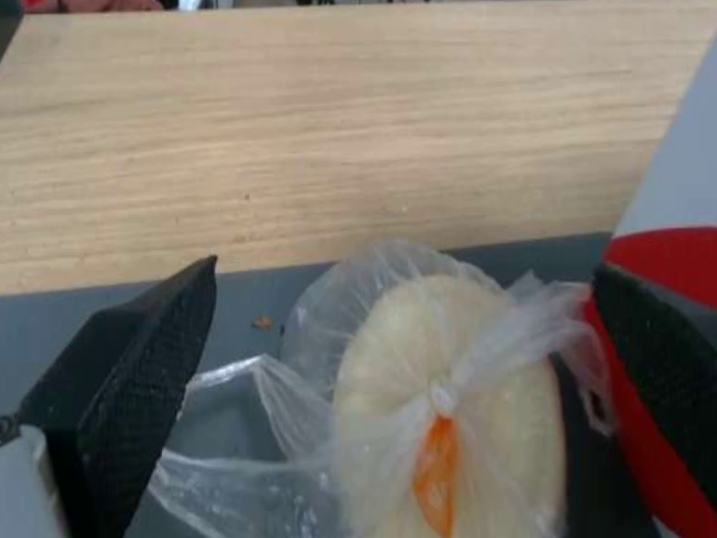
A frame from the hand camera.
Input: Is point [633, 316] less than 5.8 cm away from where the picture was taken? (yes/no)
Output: no
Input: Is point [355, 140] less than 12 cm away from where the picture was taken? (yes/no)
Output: no
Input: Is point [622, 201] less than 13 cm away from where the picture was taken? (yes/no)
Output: no
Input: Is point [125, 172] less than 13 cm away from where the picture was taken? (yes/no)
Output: no
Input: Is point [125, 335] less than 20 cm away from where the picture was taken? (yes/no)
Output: yes
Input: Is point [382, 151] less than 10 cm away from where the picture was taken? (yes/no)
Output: no
